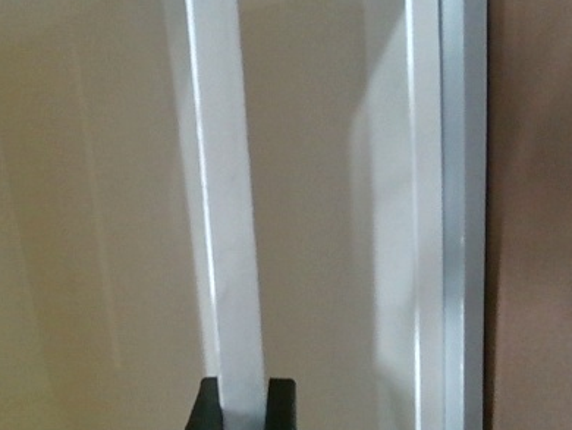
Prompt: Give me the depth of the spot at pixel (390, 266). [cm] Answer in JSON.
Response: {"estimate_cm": 18.4}

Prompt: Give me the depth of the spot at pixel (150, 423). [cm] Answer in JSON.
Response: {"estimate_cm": 26.5}

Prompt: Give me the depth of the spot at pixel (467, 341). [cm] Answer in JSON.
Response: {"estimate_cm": 17.8}

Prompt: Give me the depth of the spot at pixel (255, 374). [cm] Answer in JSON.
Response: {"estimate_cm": 13.8}

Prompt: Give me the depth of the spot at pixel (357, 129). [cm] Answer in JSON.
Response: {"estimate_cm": 18.7}

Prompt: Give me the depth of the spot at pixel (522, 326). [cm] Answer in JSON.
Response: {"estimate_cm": 17.7}

